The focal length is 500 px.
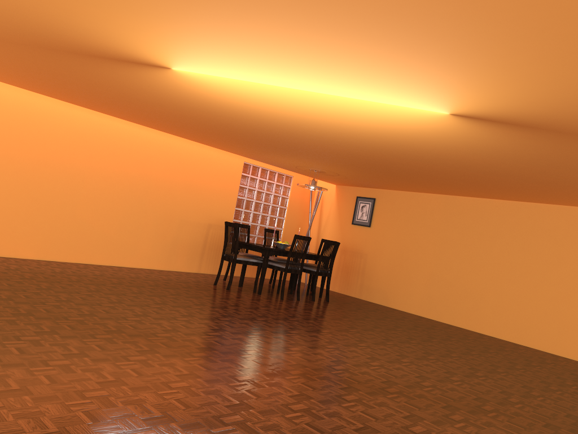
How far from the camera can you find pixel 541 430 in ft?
9.16

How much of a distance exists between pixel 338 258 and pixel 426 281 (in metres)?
1.59

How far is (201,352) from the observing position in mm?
3092

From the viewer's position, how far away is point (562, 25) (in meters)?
1.74

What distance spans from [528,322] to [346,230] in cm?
303

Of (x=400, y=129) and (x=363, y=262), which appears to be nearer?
(x=400, y=129)

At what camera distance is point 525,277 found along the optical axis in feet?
19.9

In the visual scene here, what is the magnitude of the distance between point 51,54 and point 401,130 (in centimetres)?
250

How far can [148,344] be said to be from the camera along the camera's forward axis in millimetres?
3035

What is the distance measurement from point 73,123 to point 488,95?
4.66 m

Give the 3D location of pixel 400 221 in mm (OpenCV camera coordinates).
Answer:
(1644, 71, 7381)

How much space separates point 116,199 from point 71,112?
1.12m

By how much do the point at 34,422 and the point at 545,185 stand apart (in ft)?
15.2

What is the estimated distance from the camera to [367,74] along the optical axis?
261 cm

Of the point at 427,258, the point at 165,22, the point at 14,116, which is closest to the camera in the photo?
the point at 165,22

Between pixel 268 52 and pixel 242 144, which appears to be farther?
pixel 242 144

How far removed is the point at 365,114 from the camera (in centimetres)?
345

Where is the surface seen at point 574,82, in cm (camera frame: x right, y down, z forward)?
(126, -59, 221)

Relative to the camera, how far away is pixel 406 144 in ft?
13.7

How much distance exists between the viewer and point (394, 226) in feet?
24.4

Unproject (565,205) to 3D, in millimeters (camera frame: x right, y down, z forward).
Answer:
(3231, -135, 5854)

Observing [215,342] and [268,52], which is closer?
[268,52]

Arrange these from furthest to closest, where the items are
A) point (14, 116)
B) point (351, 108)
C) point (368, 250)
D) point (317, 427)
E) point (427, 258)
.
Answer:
point (368, 250) → point (427, 258) → point (14, 116) → point (351, 108) → point (317, 427)
